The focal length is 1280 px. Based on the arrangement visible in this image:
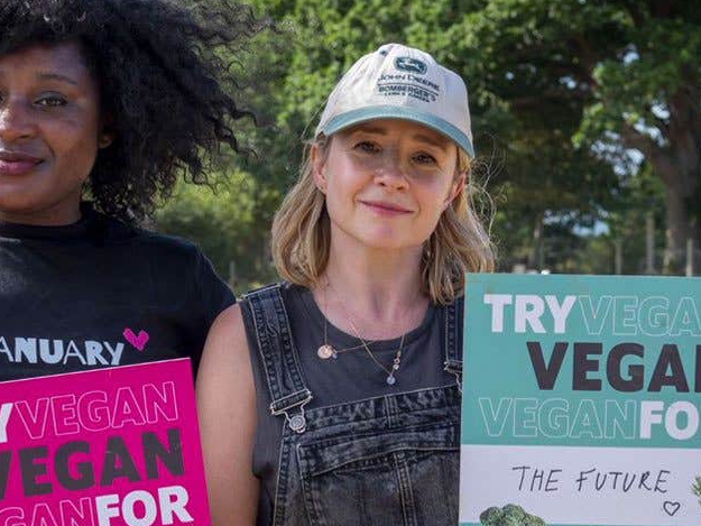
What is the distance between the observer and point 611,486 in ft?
7.29

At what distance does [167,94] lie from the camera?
2722mm

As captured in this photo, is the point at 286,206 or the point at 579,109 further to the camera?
the point at 579,109

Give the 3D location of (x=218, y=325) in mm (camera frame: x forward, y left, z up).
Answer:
(2283, 237, -113)

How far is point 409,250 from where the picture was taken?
7.82ft

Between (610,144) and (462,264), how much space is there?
89.1ft

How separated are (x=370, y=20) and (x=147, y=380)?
69.0ft

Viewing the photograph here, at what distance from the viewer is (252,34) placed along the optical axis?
10.0 ft

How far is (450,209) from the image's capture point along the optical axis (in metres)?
2.50

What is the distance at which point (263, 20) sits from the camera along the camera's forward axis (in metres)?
3.05

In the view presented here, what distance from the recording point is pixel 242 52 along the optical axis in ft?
10.4

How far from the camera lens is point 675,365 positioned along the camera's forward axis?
224 cm

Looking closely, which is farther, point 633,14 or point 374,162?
point 633,14

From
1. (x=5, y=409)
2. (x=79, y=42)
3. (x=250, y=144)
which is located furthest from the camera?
(x=250, y=144)

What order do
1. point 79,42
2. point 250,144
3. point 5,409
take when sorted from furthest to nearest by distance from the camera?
point 250,144 > point 79,42 > point 5,409

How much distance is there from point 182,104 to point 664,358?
3.83 ft

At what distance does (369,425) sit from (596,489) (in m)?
0.39

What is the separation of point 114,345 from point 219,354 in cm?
23

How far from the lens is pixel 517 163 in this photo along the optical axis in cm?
3058

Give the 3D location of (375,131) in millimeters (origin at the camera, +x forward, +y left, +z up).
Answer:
(2271, -42, 230)

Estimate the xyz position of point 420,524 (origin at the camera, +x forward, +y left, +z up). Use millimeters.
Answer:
(2253, -120, -457)

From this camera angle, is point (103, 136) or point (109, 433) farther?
point (103, 136)

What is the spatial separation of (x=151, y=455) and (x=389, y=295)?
1.79 feet
